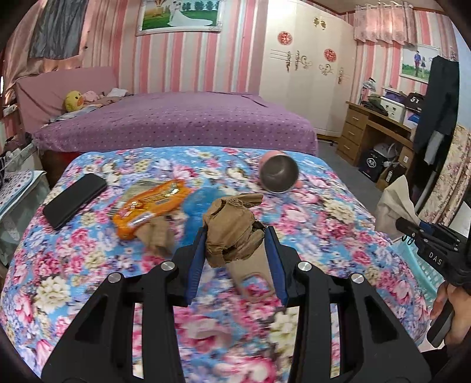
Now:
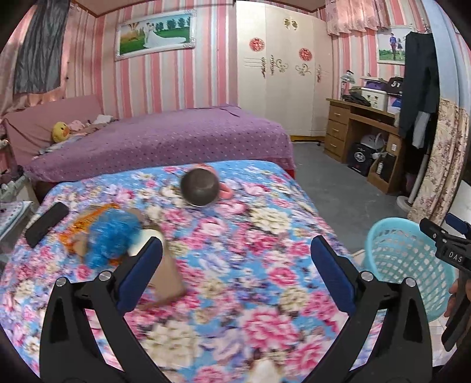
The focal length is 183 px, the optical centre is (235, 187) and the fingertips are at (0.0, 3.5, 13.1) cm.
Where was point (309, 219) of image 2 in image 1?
[366, 213]
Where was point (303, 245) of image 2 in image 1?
[366, 234]
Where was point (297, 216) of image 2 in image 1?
[358, 210]
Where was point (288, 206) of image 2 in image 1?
[349, 201]
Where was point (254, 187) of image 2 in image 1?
[317, 180]
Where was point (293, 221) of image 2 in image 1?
[356, 213]
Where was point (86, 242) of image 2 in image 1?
[164, 226]
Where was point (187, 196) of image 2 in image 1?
[264, 181]
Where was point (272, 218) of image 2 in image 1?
[342, 209]
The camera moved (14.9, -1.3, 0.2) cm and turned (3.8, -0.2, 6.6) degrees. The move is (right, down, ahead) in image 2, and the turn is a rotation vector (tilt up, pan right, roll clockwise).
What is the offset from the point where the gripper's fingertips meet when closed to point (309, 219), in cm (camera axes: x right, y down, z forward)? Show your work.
In image 1: (366, 213)
Lens distortion: too large to triangulate
Depth ≈ 29.9 cm
Right of the camera ≈ 13.0 cm
Down from the camera ≈ 5.5 cm
From the fingertips = (right, down, depth) - fingertips = (13.0, 5.5, 29.9) - (0.0, 3.5, 13.1) = (13.0, 2.0, 16.8) cm
Would the fingertips close on that exact spot? no
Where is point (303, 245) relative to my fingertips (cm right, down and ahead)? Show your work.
In image 1: (366, 234)
Lens distortion: too large to triangulate
Depth ≈ 25.5 cm
Right of the camera ≈ 10.4 cm
Down from the camera ≈ 8.8 cm
From the fingertips = (right, down, depth) - fingertips = (10.4, 8.8, 25.5) - (0.0, 3.5, 13.1) = (10.4, 5.3, 12.4) cm
Would the fingertips close on that exact spot? no
